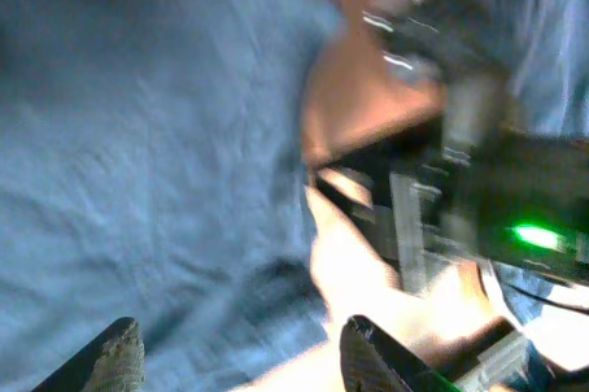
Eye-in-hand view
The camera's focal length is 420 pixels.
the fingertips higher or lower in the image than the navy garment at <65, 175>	Lower
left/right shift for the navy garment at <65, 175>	Left by 87 mm
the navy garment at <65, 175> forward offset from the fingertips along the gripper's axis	117 mm
